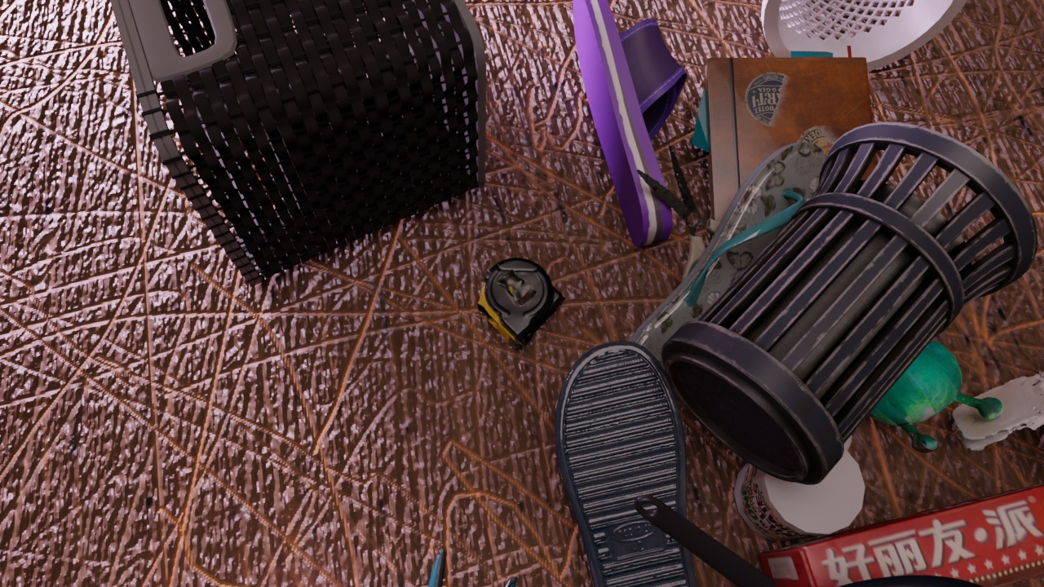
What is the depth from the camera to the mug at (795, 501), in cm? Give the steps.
Edge pixels: (736, 506), (865, 487)
Real size across the line of sight: about 10.6 cm
Size in pixels = sqrt((865 - 736)^2 + (506 - 487)^2) = 130 px
Focal length: about 750 px
Distance = focal length * real size / size in pixels = 750 * 10.6 / 130 = 61.2 cm
